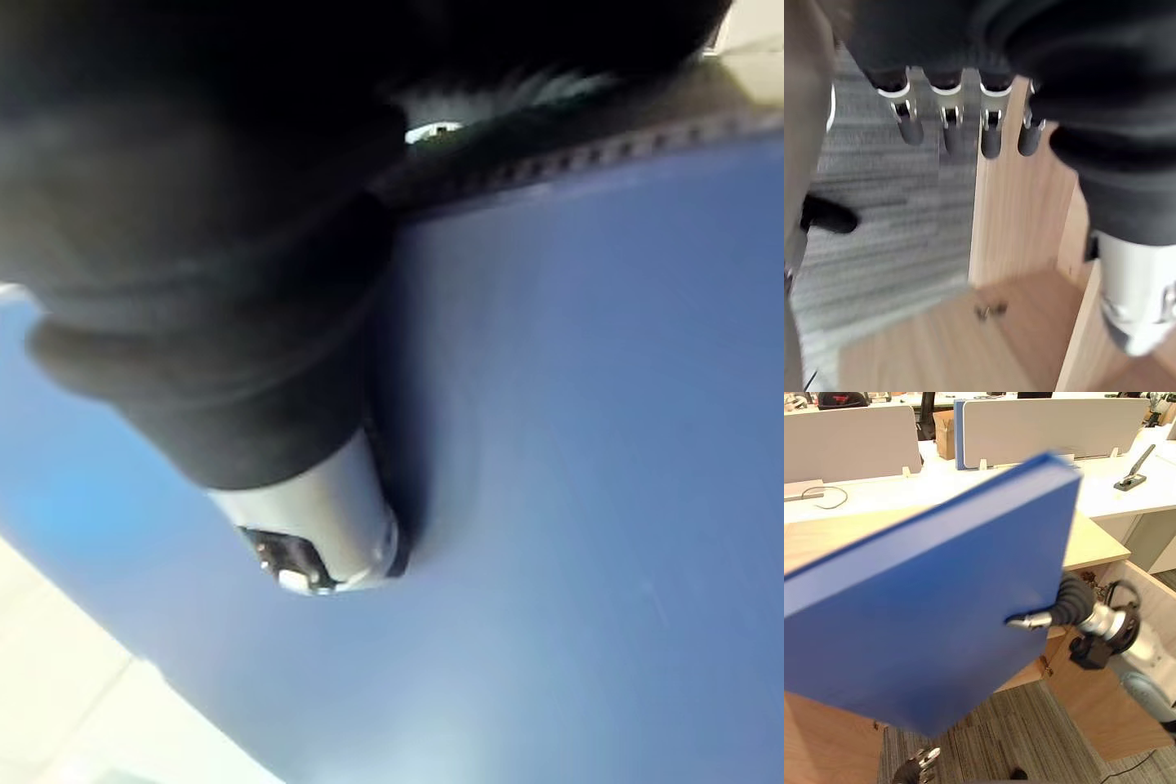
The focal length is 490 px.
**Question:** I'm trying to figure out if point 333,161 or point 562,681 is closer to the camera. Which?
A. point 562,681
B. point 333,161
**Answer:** B. point 333,161

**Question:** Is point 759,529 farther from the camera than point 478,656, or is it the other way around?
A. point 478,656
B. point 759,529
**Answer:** A. point 478,656

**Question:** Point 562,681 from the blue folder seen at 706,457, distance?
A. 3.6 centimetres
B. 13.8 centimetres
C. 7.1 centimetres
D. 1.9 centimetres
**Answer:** C. 7.1 centimetres

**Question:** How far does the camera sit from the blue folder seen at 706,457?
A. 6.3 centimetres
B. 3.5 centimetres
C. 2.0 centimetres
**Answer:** A. 6.3 centimetres

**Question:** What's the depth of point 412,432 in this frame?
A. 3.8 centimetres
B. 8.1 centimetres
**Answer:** B. 8.1 centimetres

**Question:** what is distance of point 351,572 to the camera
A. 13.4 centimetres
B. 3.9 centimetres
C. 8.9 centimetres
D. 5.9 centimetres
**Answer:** C. 8.9 centimetres

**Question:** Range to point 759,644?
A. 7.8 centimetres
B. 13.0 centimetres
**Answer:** A. 7.8 centimetres

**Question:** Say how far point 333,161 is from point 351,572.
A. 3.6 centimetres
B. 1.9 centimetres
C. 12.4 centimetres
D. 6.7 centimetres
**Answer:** D. 6.7 centimetres

